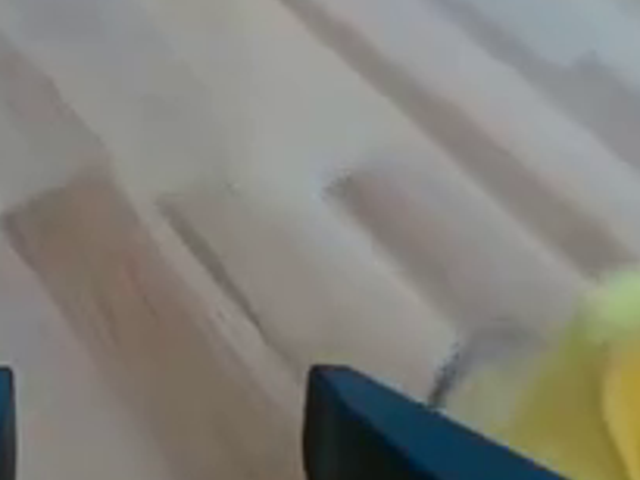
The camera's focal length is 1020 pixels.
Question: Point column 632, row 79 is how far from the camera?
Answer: About 37 centimeters from the camera.

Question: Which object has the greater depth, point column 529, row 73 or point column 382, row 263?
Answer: That's point column 529, row 73.

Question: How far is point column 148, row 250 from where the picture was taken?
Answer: Around 30 centimeters.

